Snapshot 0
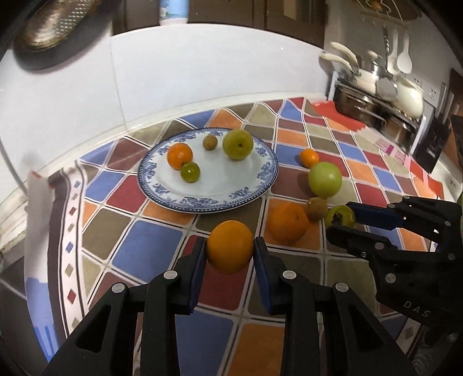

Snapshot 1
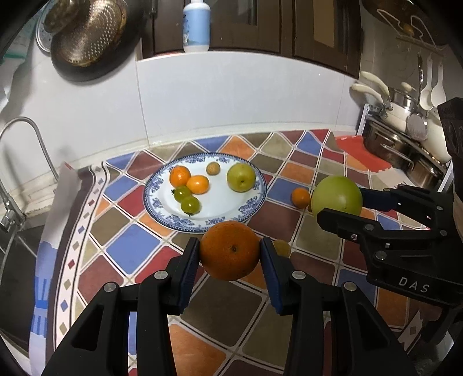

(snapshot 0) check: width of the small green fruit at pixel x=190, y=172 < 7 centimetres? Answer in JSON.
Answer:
{"answer": true}
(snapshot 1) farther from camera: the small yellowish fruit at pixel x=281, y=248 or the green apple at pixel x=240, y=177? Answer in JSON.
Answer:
{"answer": "green apple"}
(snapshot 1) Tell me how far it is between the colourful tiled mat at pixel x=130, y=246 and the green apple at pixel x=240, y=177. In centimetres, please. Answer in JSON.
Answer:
{"answer_cm": 20.1}
